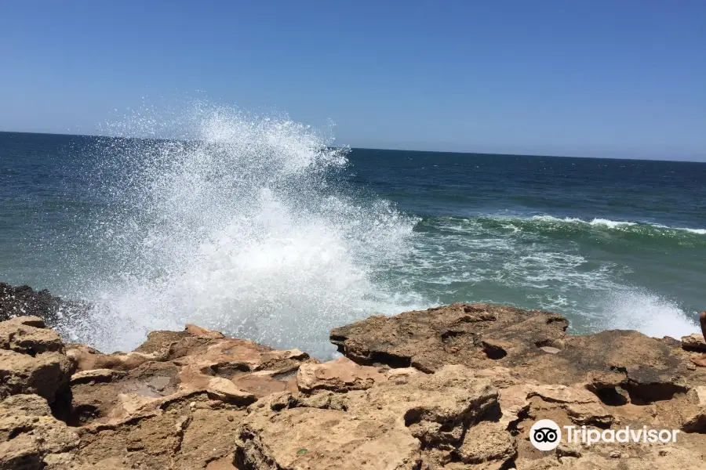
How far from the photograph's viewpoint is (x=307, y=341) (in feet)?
26.2

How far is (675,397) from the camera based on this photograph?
3982mm

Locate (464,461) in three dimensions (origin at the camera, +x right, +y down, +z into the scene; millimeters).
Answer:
(697, 1417, 2939)

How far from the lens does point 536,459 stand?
10.3 ft

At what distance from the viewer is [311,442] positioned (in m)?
2.74

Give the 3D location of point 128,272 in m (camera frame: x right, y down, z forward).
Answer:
(-5.22, 0.87, 10.95)

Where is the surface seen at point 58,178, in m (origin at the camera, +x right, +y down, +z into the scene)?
(-17.55, -3.34, 28.08)

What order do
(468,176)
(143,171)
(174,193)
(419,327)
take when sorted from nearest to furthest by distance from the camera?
1. (419,327)
2. (174,193)
3. (143,171)
4. (468,176)

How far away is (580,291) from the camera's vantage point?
1084cm

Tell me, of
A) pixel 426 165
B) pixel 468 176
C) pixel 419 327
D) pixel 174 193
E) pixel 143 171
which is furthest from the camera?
pixel 426 165

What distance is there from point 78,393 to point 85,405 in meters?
0.22

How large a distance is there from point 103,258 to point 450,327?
1014 cm

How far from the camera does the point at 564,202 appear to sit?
29688 millimetres

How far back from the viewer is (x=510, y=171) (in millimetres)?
63781

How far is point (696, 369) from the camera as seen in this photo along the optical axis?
14.4ft

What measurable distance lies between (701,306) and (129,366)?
37.0ft

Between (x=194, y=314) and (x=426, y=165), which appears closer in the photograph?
(x=194, y=314)

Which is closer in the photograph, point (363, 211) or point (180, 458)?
point (180, 458)

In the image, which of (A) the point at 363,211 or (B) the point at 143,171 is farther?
(B) the point at 143,171

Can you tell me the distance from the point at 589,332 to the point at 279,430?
7374 millimetres

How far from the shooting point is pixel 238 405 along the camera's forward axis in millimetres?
3848

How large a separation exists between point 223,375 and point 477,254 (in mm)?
10672

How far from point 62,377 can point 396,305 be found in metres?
6.63
